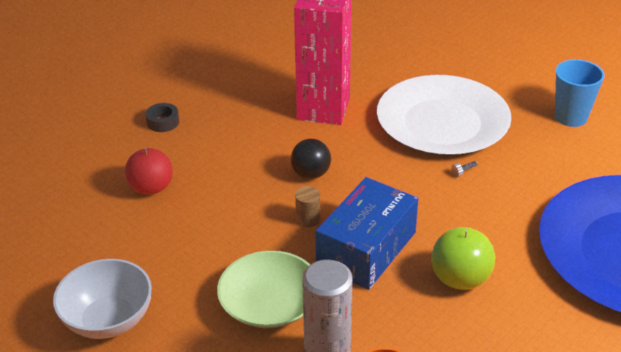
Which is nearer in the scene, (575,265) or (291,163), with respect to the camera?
(575,265)

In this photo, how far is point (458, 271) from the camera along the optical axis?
112.8 centimetres

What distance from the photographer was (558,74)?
1384 mm

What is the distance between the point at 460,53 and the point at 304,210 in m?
0.490

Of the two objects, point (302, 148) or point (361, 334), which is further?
point (302, 148)

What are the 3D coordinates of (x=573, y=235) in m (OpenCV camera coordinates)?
(0.340, 0.077, 1.231)

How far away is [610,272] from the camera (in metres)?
1.185

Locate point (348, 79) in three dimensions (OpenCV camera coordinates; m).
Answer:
(0.059, -0.147, 1.449)

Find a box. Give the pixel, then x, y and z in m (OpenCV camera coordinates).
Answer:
(322, 59), at (0.017, -0.166, 1.362)

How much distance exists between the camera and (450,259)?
113.1 centimetres

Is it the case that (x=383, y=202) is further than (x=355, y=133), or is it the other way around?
(x=355, y=133)

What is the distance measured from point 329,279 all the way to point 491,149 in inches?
18.60

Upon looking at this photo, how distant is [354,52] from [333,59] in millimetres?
234

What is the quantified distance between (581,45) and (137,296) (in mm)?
876

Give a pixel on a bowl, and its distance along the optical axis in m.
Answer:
(102,298), 1.162 m

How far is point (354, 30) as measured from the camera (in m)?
1.639

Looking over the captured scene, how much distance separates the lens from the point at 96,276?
1.162m

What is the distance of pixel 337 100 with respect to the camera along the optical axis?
1402 mm

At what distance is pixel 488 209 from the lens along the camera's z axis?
128.3 cm
